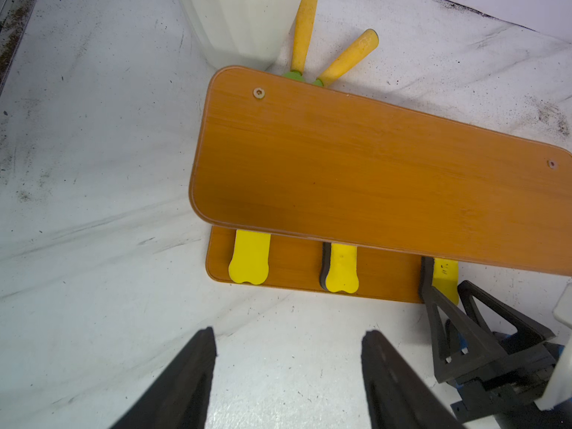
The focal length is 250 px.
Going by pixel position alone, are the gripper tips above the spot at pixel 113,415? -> yes
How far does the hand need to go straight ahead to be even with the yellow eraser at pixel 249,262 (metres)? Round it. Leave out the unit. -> 0.14
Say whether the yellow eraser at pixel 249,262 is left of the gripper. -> yes
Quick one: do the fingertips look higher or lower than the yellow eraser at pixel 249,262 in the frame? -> lower
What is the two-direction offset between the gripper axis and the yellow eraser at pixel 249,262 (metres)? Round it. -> 0.04 to the left, then 0.08 down
